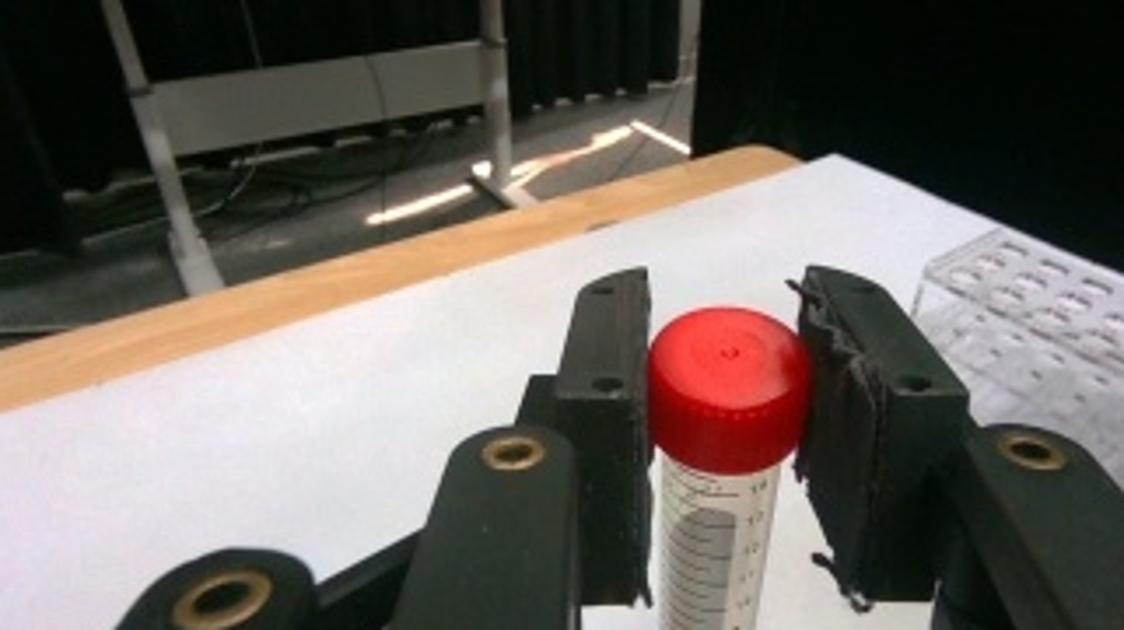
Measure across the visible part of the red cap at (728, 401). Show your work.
Physical span ≈ 2.0 cm
Endpoints: (728, 309), (728, 474)
Span in the image = 474 - 309 = 165 px
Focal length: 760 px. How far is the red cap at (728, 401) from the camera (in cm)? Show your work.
Distance = focal length * physical span / span in the image = 760 * 2.0 / 165 = 9.2 cm
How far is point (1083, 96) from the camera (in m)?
1.04
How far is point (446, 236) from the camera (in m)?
0.59
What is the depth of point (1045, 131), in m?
1.10
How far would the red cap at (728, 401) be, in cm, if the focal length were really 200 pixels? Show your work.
Distance = focal length * physical span / span in the image = 200 * 2.0 / 165 = 2.4 cm
